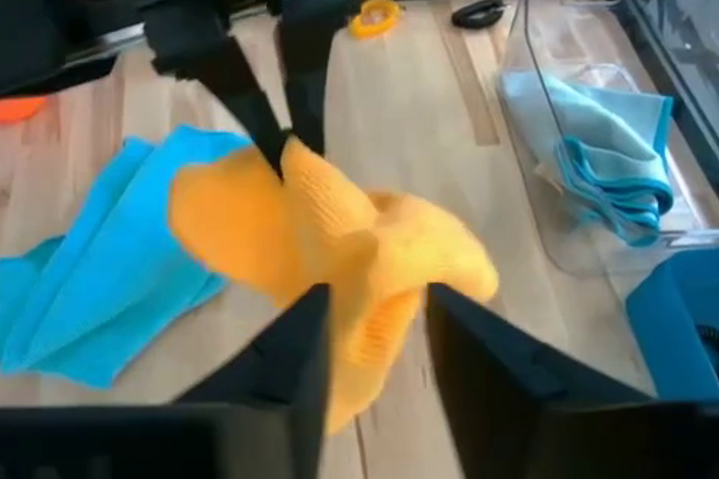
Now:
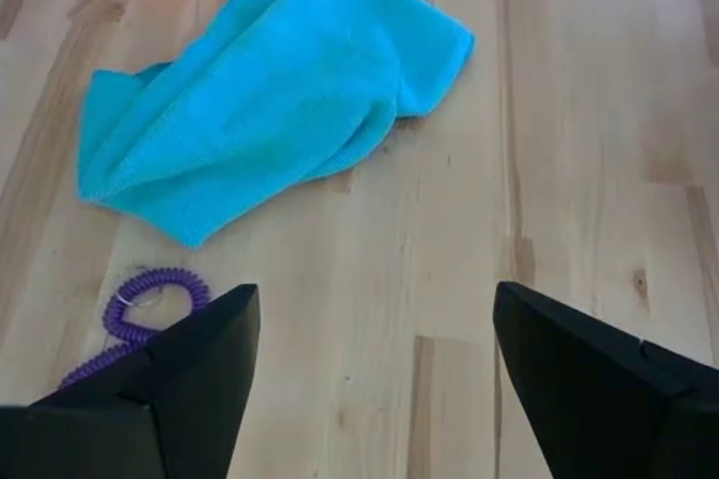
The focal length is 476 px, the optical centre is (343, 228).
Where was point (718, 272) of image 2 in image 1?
[502, 305]
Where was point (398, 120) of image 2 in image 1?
hidden
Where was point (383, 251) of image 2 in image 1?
hidden
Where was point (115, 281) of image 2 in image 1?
hidden
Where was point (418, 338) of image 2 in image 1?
hidden
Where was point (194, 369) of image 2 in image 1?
on the gripper
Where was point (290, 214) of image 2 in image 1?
[179, 340]
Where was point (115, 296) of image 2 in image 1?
hidden
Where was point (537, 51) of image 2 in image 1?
[350, 161]
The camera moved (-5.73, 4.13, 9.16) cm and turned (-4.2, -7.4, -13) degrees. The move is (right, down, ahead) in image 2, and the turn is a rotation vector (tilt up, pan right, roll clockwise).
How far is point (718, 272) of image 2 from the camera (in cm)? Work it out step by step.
Same point in image 1: (502, 305)
Lens distortion: small
With the camera's turn undone = (502, 305) rotated by (4.2, 7.4, 13) degrees = (552, 315)
Shift in x = 552 - 718 = -166 px
Pixels from centre = 552 - 343 = 209 px
Depth = (focal length * move right - pixels from centre * move ahead) / shift = (476 * (-5.73) - 209 * 9.16) / (-166) = (-2727.48 - 1914.44) / (-166) = -4641.92 / (-166) = 28.0 cm
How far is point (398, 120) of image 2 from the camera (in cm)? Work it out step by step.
Same point in image 1: hidden, so can't triangulate
Estimated depth ≈ 30.7 cm
